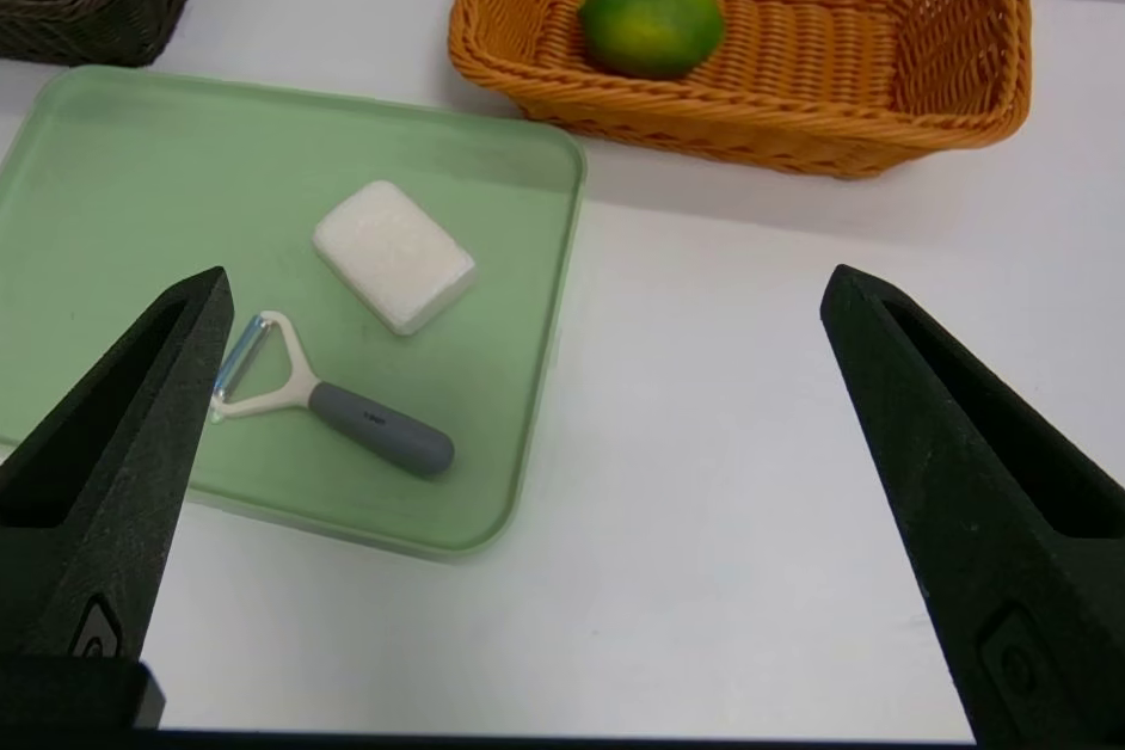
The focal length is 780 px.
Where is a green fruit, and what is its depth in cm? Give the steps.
Location: (651, 17)
Edges: (579, 9), (723, 31)
Apparent span = √((723 − 579)² + (31 − 9)²) = 146 px
True span ≈ 8.4 cm
Distance from the camera = focal length × true span ÷ apparent span = 780 × 8.4 ÷ 146 = 44.9 cm
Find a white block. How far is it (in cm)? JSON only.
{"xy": [394, 253], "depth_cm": 44.2}
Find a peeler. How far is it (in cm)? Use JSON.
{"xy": [331, 403], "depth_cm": 41.9}
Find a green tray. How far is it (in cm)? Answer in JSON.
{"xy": [83, 226], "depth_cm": 50.1}
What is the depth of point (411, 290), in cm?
43.2
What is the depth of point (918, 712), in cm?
35.0
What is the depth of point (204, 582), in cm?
40.5
